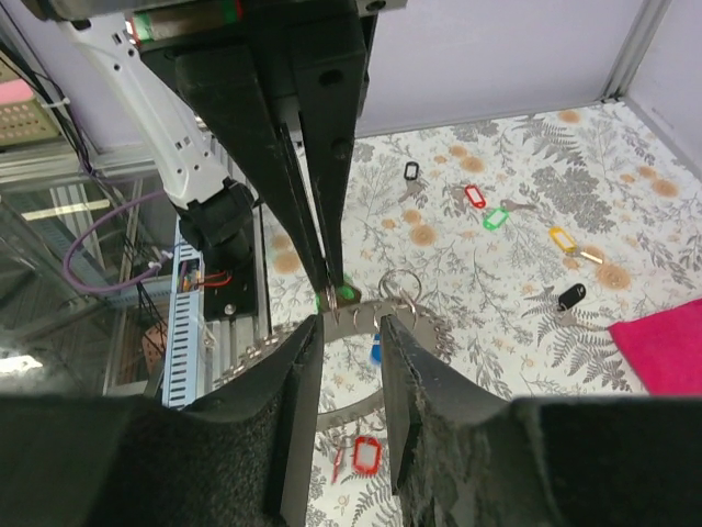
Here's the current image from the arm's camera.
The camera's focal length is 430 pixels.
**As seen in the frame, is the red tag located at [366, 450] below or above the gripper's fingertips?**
In the frame, the red tag located at [366, 450] is below the gripper's fingertips.

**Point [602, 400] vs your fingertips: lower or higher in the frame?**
Point [602, 400] is lower in the frame.

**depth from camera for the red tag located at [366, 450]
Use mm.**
Looks like 463 mm.

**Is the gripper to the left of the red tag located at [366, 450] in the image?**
Yes.

